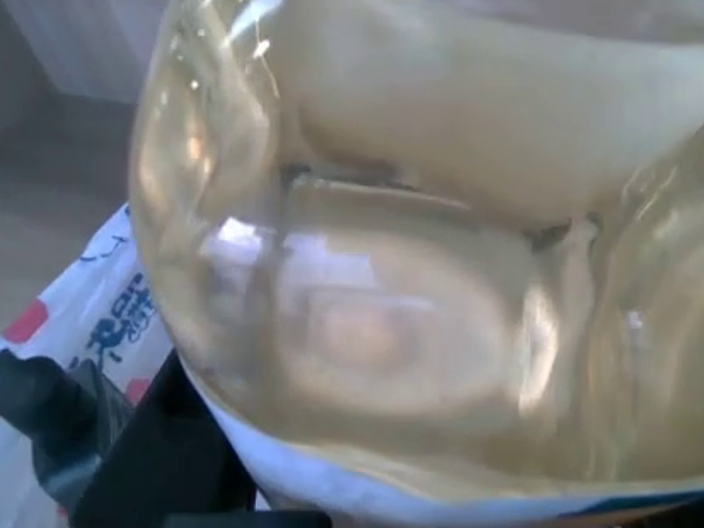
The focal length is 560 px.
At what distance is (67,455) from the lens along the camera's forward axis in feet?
0.867

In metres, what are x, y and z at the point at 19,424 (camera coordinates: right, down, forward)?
(-0.147, 0.072, 0.251)

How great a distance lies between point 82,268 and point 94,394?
0.289 ft

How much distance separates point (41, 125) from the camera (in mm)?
737

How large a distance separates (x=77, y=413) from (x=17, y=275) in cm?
32.1

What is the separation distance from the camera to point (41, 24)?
0.689 metres

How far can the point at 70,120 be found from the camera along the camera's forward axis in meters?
0.758

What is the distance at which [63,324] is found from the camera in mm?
321

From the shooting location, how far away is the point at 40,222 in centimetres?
58.3

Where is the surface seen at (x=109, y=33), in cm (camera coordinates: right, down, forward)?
(-27.5, -26.4, 64.7)

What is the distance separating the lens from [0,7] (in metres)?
0.669

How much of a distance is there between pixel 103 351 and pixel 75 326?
0.121 ft

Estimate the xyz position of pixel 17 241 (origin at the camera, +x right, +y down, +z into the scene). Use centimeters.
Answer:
(-33.2, -2.3, 56.5)

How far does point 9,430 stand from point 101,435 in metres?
0.054

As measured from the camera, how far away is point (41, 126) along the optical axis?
73.7cm

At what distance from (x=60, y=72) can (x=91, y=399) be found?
0.613m

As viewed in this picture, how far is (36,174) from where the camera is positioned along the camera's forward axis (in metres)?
0.664
